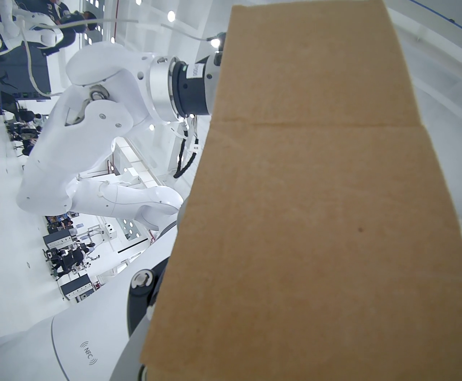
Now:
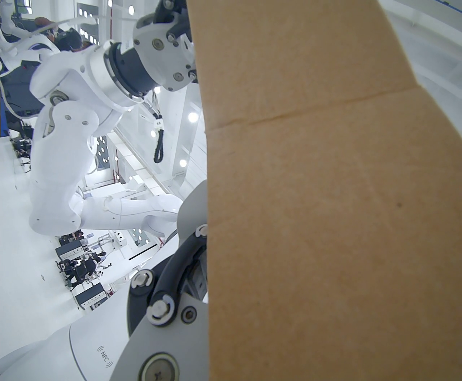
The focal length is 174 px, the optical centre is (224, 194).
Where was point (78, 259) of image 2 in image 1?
[65, 249]
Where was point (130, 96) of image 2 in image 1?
moved
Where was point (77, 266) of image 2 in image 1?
[64, 255]
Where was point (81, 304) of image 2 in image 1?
[66, 295]
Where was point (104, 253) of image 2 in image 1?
[93, 244]
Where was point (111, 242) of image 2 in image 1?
[101, 233]
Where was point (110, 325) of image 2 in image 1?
[96, 320]
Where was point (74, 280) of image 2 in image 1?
[60, 269]
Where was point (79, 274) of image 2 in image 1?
[66, 264]
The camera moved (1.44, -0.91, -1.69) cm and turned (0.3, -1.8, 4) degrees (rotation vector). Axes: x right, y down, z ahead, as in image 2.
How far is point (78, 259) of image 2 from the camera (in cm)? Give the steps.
Same point in image 1: (65, 249)
Lens distortion: too large to triangulate
Depth by eye ≈ 522.7 cm
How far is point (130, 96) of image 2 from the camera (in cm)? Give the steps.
Same point in image 1: it moved, so can't triangulate
Depth by eye ≈ 20.6 cm
